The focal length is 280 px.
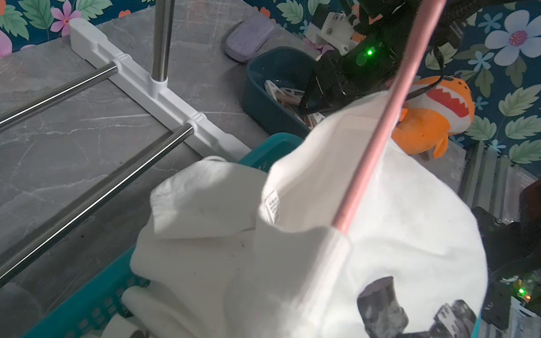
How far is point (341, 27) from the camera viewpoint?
1.374ft

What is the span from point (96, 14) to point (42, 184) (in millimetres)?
375

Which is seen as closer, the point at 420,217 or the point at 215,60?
the point at 420,217

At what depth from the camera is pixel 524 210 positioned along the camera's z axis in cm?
41.6

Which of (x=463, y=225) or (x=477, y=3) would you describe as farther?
(x=477, y=3)

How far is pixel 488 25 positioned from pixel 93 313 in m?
0.778

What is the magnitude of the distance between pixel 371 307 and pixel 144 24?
0.610 meters

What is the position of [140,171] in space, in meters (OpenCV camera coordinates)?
(-0.162, 0.003, 0.326)

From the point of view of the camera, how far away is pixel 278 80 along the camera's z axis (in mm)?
575

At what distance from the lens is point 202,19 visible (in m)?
0.641

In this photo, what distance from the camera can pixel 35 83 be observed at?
37.9 cm

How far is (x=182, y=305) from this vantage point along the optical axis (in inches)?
7.33

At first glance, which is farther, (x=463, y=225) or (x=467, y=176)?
(x=467, y=176)

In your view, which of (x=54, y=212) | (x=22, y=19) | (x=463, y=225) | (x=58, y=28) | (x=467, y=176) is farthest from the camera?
(x=467, y=176)

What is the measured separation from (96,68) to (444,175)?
66.8 cm

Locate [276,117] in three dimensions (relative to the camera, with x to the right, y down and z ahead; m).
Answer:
(0.003, -0.075, 0.461)

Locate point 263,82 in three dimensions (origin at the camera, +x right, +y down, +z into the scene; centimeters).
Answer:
(-2.0, -15.2, 55.1)

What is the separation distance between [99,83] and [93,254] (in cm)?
27.3

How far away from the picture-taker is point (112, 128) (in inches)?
15.12

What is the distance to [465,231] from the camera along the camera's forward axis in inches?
10.42

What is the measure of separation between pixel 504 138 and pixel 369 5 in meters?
0.551

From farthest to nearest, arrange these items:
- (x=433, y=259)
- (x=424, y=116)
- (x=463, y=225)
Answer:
1. (x=424, y=116)
2. (x=463, y=225)
3. (x=433, y=259)

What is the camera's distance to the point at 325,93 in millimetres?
404
